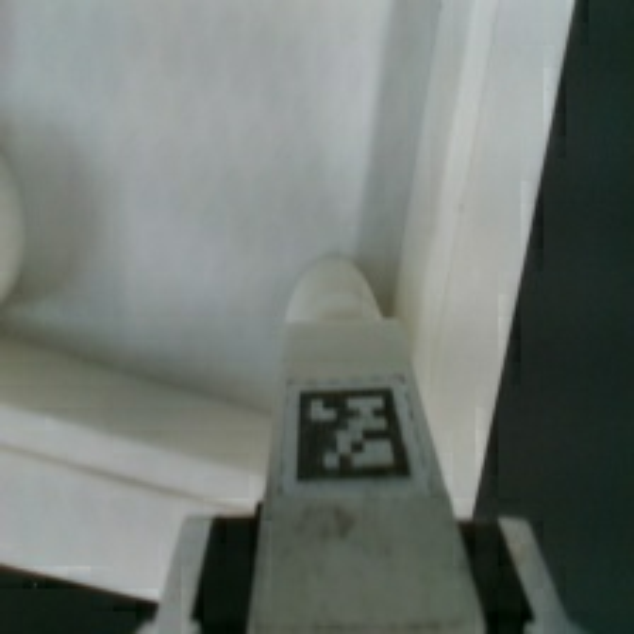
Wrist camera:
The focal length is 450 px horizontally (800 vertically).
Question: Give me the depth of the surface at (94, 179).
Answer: 13.7 cm

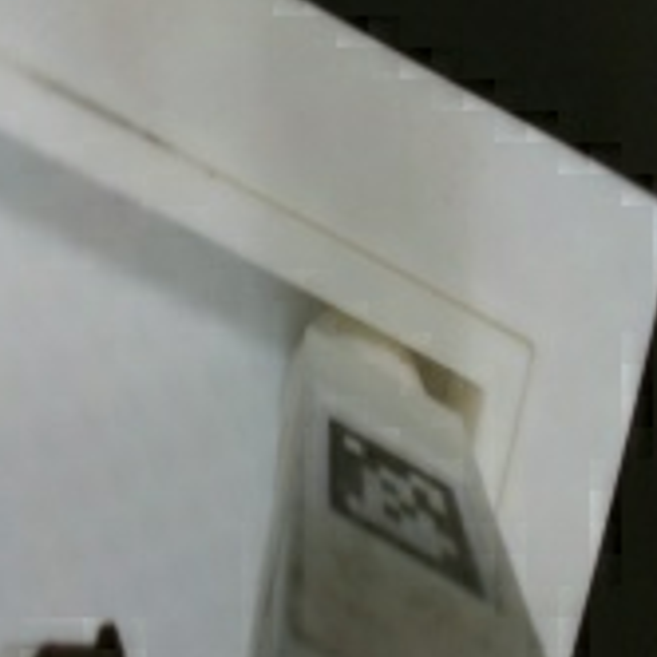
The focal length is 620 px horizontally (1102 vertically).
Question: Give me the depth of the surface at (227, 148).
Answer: 11.0 cm

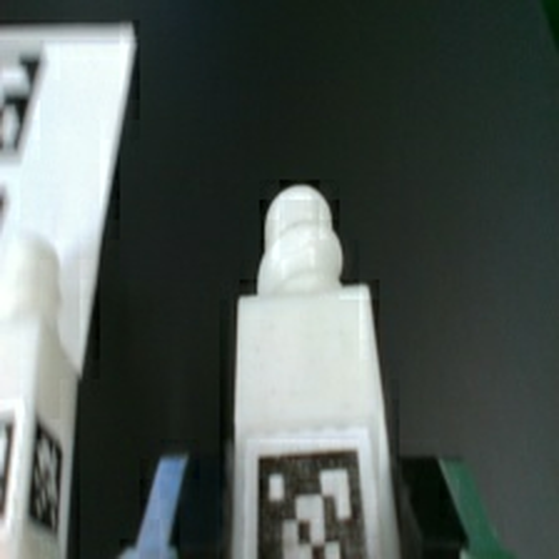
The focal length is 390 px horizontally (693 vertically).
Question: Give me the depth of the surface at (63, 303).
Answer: 17.0 cm

